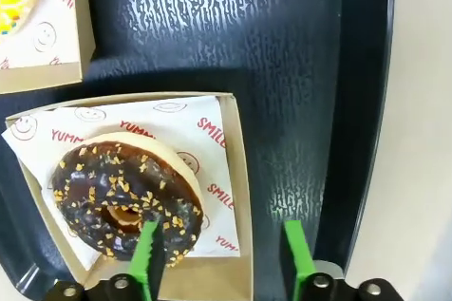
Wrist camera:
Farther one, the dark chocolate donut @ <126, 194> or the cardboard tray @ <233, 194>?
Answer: cardboard tray
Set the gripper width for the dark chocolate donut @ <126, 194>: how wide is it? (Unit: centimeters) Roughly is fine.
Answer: 8
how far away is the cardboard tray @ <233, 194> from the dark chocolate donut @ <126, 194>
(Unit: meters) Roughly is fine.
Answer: 0.06
